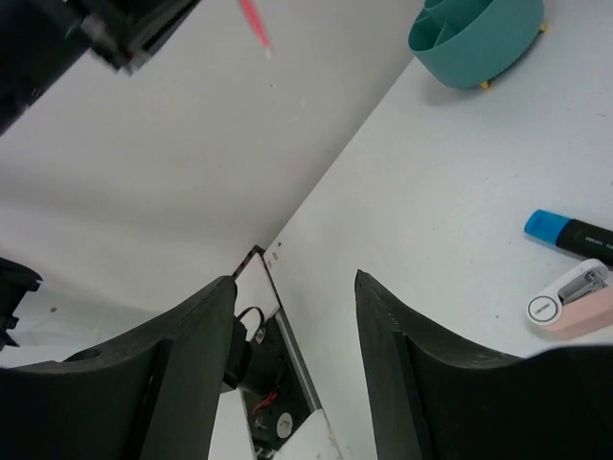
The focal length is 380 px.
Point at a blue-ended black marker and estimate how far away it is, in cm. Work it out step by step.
Position in the image: (590, 241)
Edge pixels: (567, 250), (577, 221)
Size in the image = √((577 - 567)² + (250 - 221)²) = 31 px
Physical size ≈ 2.5 cm
Distance = focal length × physical size / size in the image = 380 × 2.5 / 31 = 30.6 cm
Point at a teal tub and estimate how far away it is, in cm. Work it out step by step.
Position in the image: (466, 40)
Edge pixels: (409, 44), (530, 44)
Size in the image = 530 - 409 = 121 px
Physical size ≈ 14.6 cm
Distance = focal length × physical size / size in the image = 380 × 14.6 / 121 = 45.9 cm
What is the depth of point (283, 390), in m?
0.508
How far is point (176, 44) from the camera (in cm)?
60.3
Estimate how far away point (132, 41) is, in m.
0.208
